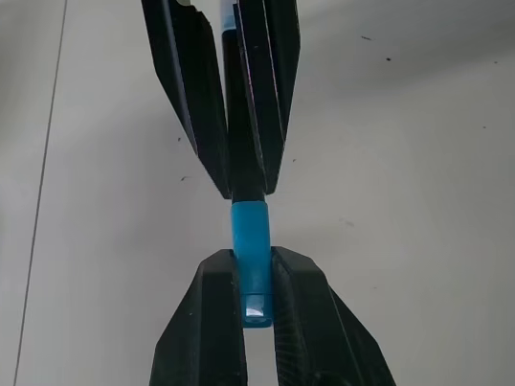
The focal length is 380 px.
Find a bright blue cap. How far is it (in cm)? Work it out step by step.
Location: (251, 230)
Opposite edges: (248, 201), (256, 326)
Size in the image = √((256 - 248)² + (326 - 201)²) = 125 px
True size ≈ 3.3 cm
Distance from the camera = focal length × true size / size in the image = 380 × 3.3 / 125 = 10.0 cm
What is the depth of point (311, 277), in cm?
7.9
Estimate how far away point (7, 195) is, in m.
0.247
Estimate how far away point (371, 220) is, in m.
0.159
